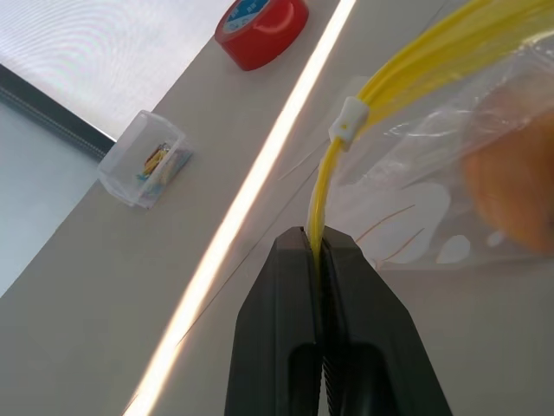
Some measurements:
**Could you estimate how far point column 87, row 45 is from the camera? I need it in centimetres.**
around 66.8 centimetres

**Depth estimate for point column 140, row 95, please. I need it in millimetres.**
around 765 millimetres

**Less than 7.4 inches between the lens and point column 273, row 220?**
no

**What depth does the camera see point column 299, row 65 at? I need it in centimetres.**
around 36.0 centimetres

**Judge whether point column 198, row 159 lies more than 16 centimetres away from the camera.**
yes

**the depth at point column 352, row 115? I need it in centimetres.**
around 7.6 centimetres

